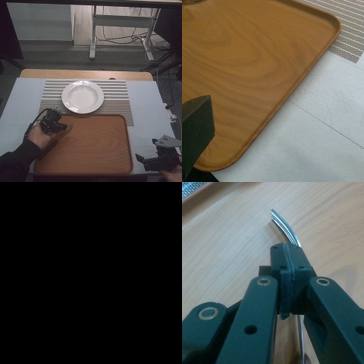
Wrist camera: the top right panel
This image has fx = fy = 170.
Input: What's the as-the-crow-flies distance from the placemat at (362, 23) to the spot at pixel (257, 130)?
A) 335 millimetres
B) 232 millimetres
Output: B)
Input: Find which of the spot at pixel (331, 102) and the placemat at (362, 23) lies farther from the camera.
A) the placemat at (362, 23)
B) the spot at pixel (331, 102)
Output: A)
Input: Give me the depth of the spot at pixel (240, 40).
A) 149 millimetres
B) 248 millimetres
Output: B)
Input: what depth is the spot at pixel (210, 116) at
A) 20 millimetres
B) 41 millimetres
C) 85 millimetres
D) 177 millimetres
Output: C)
